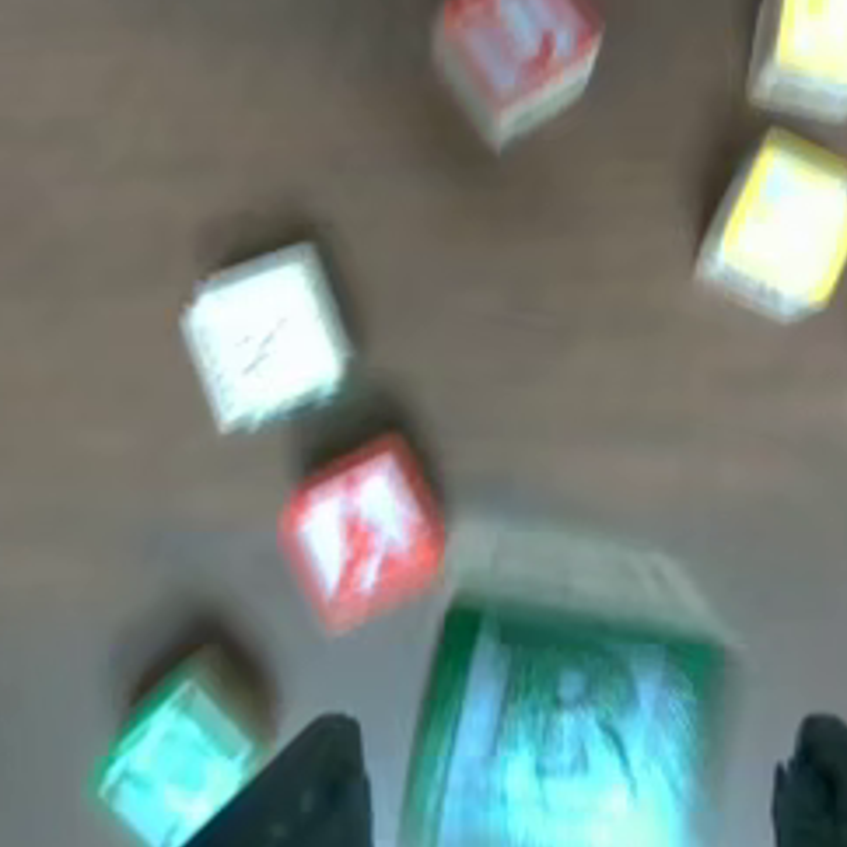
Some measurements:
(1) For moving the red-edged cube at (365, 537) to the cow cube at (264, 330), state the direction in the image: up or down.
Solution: up
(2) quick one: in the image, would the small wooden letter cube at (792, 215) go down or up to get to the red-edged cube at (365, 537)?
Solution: down
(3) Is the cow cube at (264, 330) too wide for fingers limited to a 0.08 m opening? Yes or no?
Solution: No
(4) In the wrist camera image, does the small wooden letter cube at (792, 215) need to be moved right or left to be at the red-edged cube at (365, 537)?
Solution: left
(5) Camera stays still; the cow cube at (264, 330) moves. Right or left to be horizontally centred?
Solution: right
